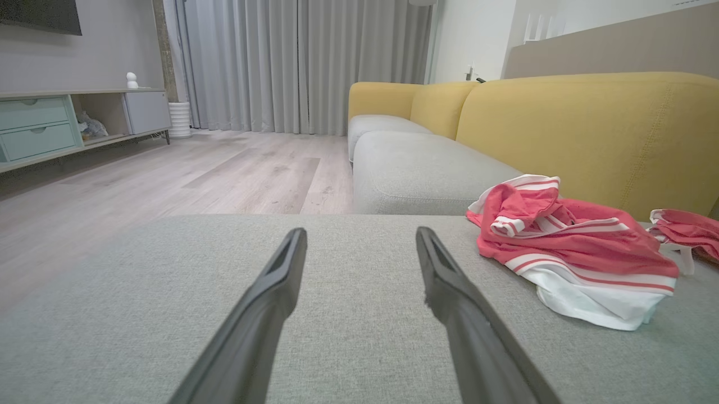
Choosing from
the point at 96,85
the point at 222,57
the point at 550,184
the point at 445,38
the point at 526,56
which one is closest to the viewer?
the point at 550,184

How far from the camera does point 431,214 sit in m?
0.686

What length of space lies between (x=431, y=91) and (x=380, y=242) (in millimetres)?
2098

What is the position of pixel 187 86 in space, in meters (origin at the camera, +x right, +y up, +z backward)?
(-2.124, 1.587, -3.308)

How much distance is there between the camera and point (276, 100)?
3.438 m

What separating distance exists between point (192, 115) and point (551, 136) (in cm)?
388.4

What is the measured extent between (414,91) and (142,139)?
275.4 centimetres

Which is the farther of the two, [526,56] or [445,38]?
[445,38]

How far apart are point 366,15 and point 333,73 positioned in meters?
0.742

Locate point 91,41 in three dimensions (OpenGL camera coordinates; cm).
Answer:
(-207.7, 134.5, -198.3)

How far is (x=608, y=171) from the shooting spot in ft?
2.212

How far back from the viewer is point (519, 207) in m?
0.299

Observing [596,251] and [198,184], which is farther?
[198,184]

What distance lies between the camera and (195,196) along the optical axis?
4.768ft

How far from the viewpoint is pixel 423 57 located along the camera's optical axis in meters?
3.341

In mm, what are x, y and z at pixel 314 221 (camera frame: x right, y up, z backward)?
(-69, -11, -421)

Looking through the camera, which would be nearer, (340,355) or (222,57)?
(340,355)

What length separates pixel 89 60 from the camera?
199.0 centimetres

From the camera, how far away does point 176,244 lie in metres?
0.347

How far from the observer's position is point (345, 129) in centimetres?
362.5

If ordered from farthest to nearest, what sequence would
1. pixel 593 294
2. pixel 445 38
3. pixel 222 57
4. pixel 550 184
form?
pixel 222 57
pixel 445 38
pixel 550 184
pixel 593 294

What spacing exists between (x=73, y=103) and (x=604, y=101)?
302.3cm

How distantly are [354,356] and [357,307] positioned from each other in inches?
1.98
